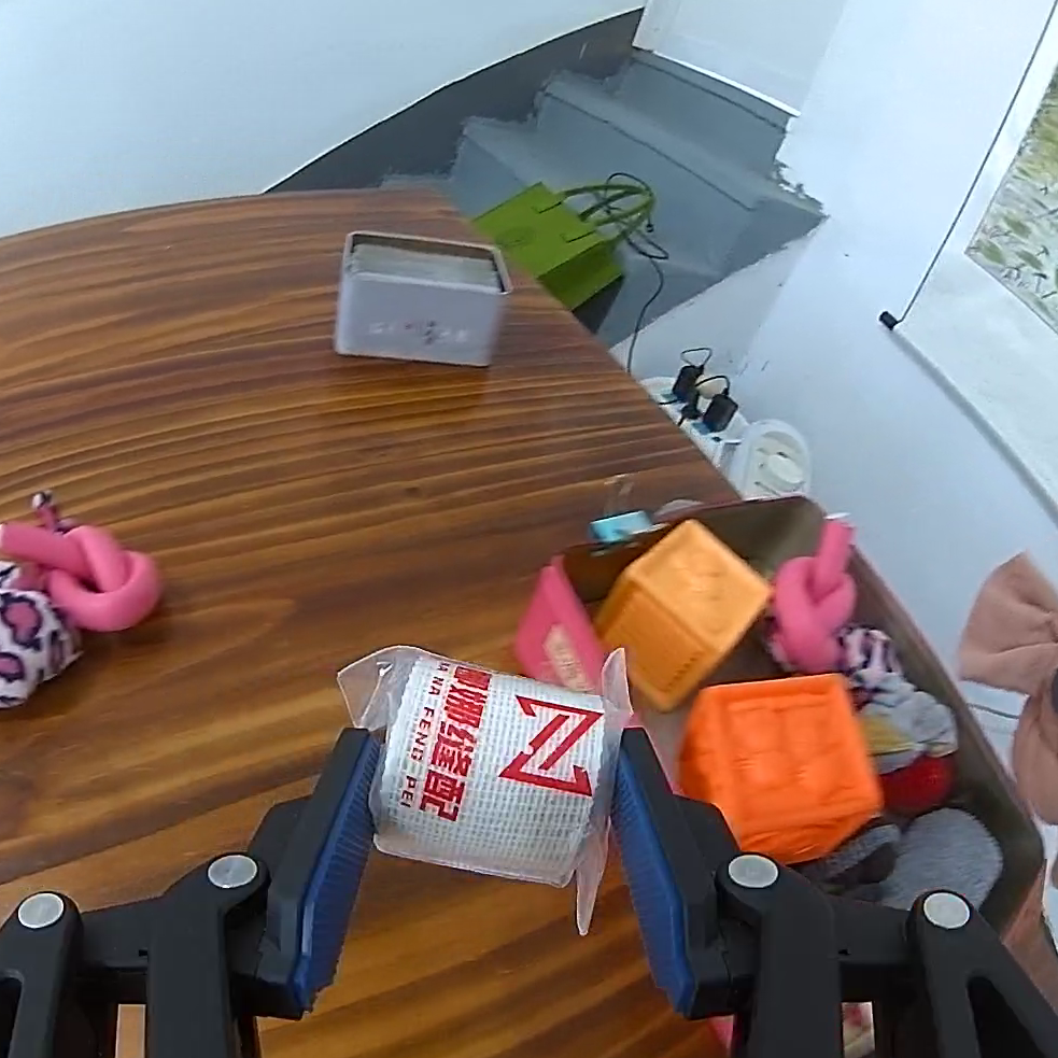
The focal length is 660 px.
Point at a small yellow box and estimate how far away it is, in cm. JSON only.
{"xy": [689, 596], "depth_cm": 26.7}
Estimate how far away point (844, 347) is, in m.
1.161
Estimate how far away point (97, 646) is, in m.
0.250
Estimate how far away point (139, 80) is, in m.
1.125
